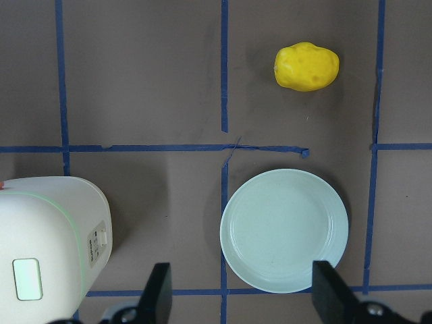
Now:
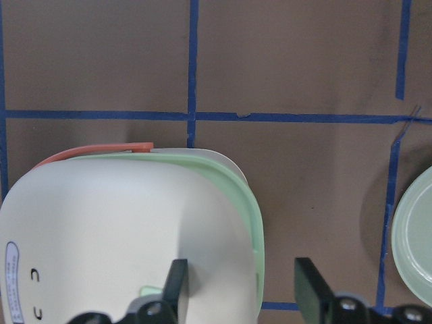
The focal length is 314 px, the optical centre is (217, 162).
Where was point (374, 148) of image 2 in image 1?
[208, 169]
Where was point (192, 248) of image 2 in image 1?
out of view
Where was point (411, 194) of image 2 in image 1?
[233, 203]
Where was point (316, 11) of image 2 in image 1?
[157, 66]
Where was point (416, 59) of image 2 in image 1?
[234, 102]
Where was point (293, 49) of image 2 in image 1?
[142, 96]
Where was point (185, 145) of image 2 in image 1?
[62, 172]
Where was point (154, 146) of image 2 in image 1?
[36, 174]
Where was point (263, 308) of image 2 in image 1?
[134, 295]
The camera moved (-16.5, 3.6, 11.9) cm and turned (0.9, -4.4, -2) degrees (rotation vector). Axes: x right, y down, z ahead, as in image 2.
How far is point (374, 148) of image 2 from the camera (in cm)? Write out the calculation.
Same point in image 1: (208, 169)
Lens distortion: small
Corrected for the turn = (208, 169) rotated by (-0.9, 4.4, 2) degrees = (232, 174)
Disparity in x = 232 - 374 = -142 px
Pixels from centre = 232 - 217 = 15 px
Depth = (focal length * move right - pixels from centre * move ahead) / disparity = (314 * (-16.5) - 15 * 11.9) / (-142) = (-5181 - 178.5) / (-142) = -5359.5 / (-142) = 37.7 cm
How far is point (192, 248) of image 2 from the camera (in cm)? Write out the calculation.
Same point in image 1: out of view, so can't triangulate
Depth by eye ≈ 16.4 cm
